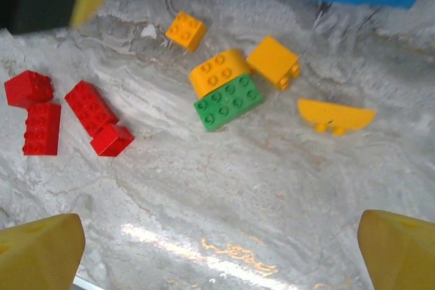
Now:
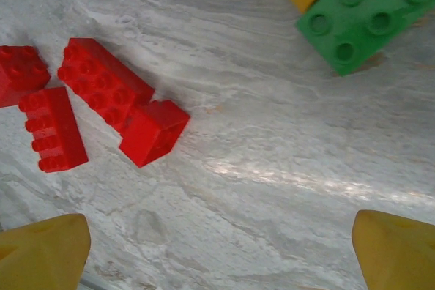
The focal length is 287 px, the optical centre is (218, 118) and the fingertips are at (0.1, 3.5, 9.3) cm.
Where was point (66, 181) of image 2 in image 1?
[31, 167]
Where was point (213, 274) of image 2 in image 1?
[116, 241]
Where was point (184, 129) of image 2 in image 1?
[128, 145]
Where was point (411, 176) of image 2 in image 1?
[230, 184]
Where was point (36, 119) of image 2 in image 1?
[36, 118]
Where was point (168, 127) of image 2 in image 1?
[122, 137]
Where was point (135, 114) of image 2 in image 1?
[106, 127]
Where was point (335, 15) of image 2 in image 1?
[208, 103]
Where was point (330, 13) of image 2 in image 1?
[207, 102]
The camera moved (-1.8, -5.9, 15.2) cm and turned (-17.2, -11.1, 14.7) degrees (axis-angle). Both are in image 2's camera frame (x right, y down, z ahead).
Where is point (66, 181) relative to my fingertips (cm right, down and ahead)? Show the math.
Same point in image 1: (31, 167)
Lens distortion: small
Without the rotation = (31, 167) rotated by (17.2, 11.1, -14.7) degrees = (111, 114)
Parallax in y = 114 - 181 = -67 px
Pixels from centre = 114 - 118 = -4 px
Depth = (focal length · move down - pixels from centre · move ahead) / parallax = (287 · (-5.9) - (-4) · 15.2) / (-67) = (-1693.3 - (-60.8)) / (-67) = -1632.5 / (-67) = 24.4 cm
Right of the camera = (x - centre x) · depth / focal length = (66 - 218) · 24.4 / 287 = -12.9 cm
Down from the camera = (y - centre y) · depth / focal length = (181 - 118) · 24.4 / 287 = 5.4 cm
Offset = (right, down, depth) - fingertips = (-12.9, 5.4, 24.4) - (0.1, 3.5, 9.3) = (-13.0, 1.9, 15.1) cm
Between the fingers? no
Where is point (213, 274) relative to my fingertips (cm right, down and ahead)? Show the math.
Same point in image 1: (116, 241)
Lens distortion: small
Without the rotation = (116, 241) rotated by (17.2, 11.1, -14.7) degrees = (201, 158)
Parallax in y = 158 - 274 = -116 px
Pixels from centre = 158 - 118 = 40 px
Depth = (focal length · move down - pixels from centre · move ahead) / parallax = (287 · (-5.9) - 40 · 15.2) / (-116) = (-1693.3 - 608) / (-116) = -2301.3 / (-116) = 19.8 cm
Right of the camera = (x - centre x) · depth / focal length = (213 - 218) · 19.8 / 287 = -0.3 cm
Down from the camera = (y - centre y) · depth / focal length = (274 - 118) · 19.8 / 287 = 10.8 cm
Offset = (right, down, depth) - fingertips = (-0.3, 10.8, 19.8) - (0.1, 3.5, 9.3) = (-0.4, 7.3, 10.5) cm
Between the fingers? no
